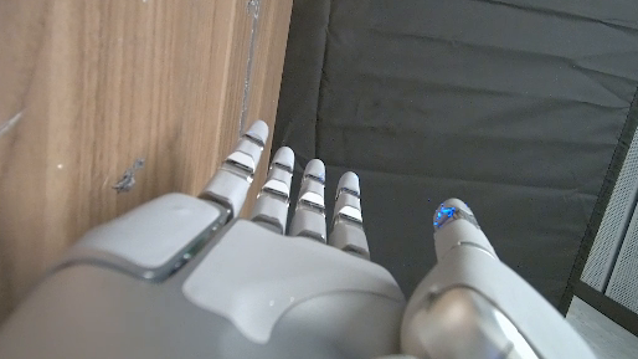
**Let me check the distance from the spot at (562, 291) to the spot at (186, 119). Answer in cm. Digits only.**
98.9

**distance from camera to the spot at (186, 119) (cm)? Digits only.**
21.4

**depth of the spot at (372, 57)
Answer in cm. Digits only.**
59.0

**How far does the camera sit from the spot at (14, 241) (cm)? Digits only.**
10.5

